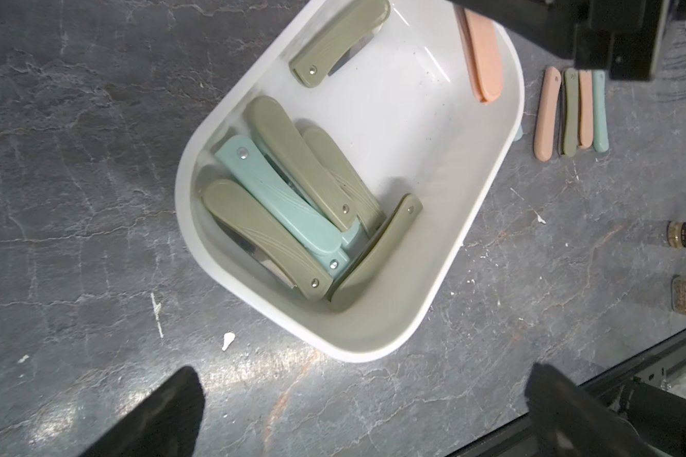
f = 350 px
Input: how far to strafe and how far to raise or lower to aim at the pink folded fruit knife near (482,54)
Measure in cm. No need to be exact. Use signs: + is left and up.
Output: [-7, 6]
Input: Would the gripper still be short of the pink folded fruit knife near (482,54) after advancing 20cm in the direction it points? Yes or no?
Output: No
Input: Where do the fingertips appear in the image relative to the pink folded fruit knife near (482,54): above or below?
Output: Below
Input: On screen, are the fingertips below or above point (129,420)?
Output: Above
